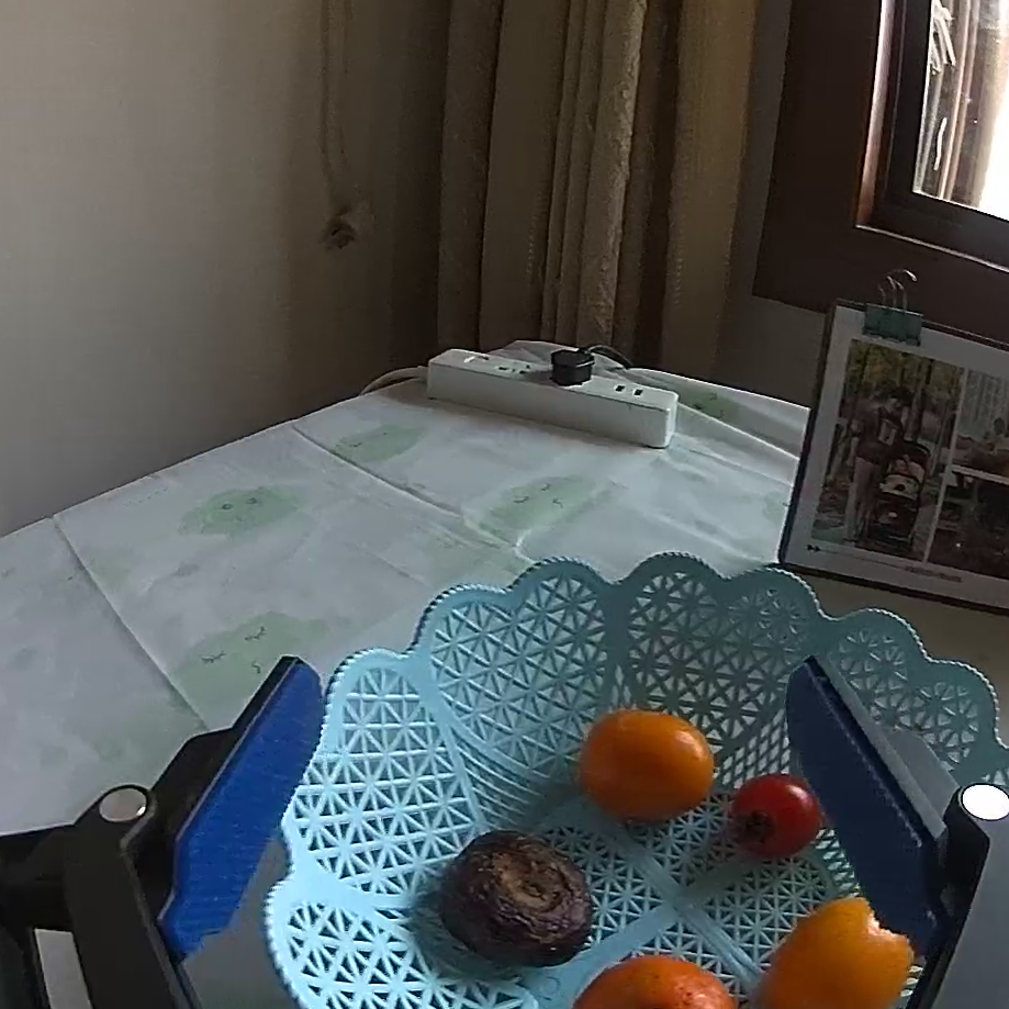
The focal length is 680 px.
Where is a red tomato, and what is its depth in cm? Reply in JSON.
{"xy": [772, 815], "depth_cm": 17.7}
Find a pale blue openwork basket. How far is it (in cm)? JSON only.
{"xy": [448, 740], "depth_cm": 19.6}
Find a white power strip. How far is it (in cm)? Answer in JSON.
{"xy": [619, 408], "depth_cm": 46.8}
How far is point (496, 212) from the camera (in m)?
0.77
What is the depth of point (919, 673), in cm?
20.2
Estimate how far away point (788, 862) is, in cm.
18.4
